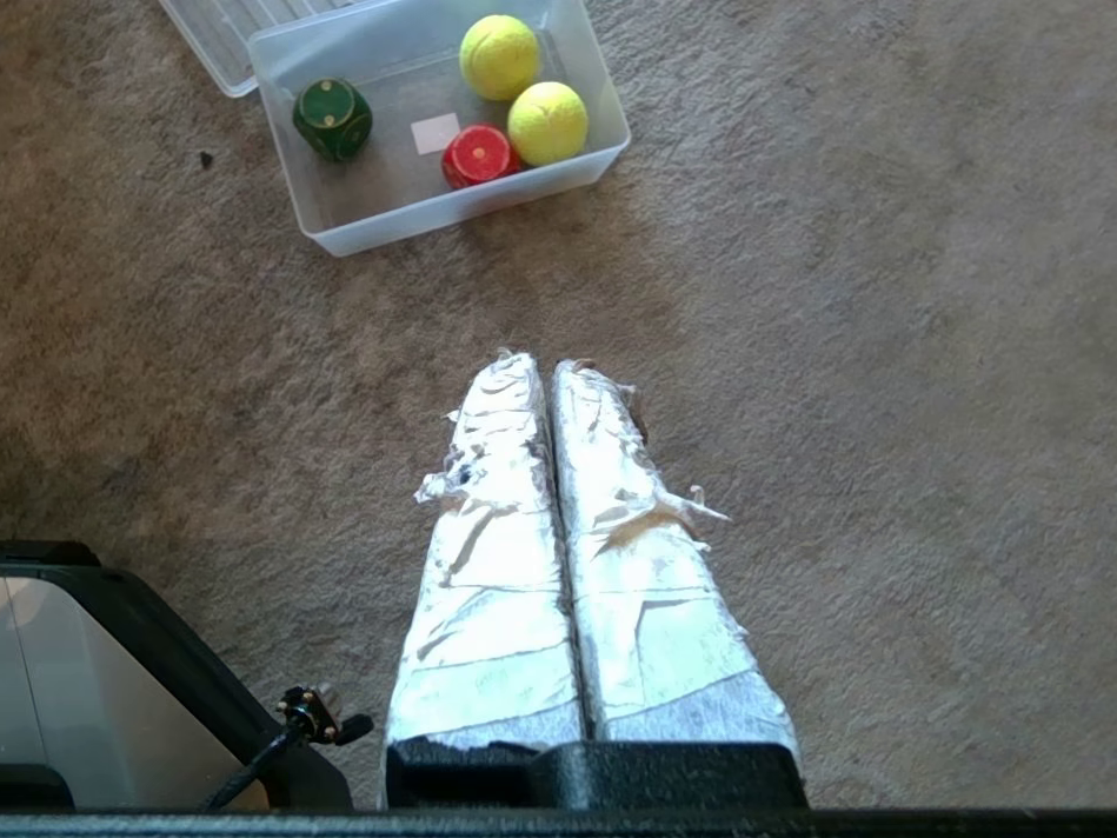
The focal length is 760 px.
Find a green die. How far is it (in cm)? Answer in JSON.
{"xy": [332, 115], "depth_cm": 60.6}
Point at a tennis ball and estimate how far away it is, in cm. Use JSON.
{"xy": [500, 45], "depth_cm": 61.5}
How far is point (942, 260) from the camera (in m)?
0.656
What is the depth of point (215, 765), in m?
0.376
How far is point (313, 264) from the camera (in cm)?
64.8
